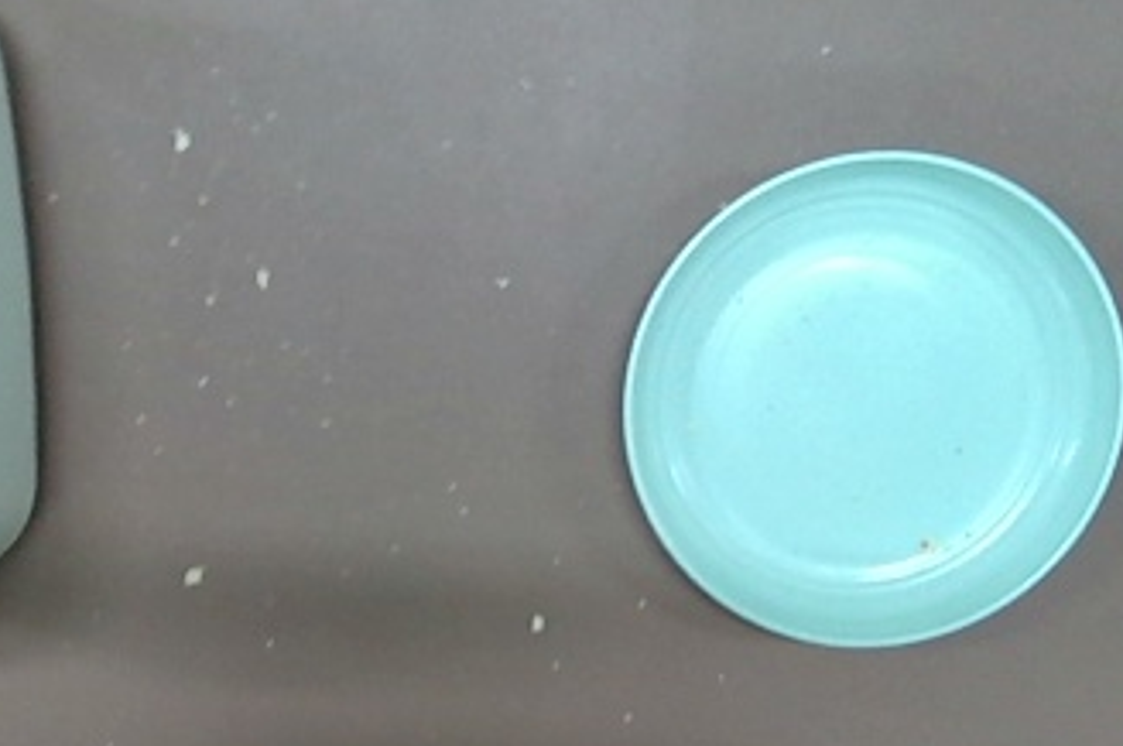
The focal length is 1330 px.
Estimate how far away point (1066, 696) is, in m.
0.564
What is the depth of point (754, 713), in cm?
57.5
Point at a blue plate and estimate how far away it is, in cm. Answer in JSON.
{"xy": [874, 371], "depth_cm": 53.7}
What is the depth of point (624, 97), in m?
0.531
